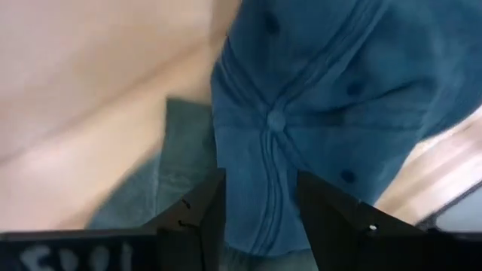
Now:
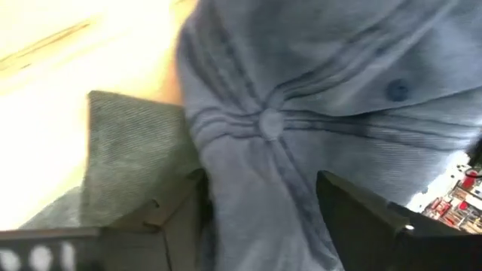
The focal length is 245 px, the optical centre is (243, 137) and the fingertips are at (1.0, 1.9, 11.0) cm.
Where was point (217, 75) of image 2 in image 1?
[236, 87]
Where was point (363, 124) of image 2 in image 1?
[342, 117]
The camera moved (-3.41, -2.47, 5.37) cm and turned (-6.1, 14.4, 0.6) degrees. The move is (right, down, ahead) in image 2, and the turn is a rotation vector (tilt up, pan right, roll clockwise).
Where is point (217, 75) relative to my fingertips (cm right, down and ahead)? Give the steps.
Match in image 1: (236, 87)
Lens distortion: small
Without the rotation = (236, 87) rotated by (6.1, -14.4, -0.6) degrees = (171, 57)
Shift in x = 171 - 217 = -46 px
Pixels from centre = 171 - 243 = -72 px
Depth = (focal length × move right - pixels from centre × move ahead) / shift = (245 × (-3.41) - (-72) × 5.37) / (-46) = (-835.45 - (-386.64)) / (-46) = -448.81 / (-46) = 9.8 cm
Right of the camera = (x - centre x) × depth / focal length = (217 - 243) × 9.8 / 245 = -1.0 cm
Down from the camera = (y - centre y) × depth / focal length = (75 - 137) × 9.8 / 245 = -2.5 cm
Offset = (right, down, depth) - fingertips = (-1.0, -2.5, 9.8) - (1.0, 1.9, 11.0) = (-2.0, -4.4, -1.2) cm
Between the fingers? no
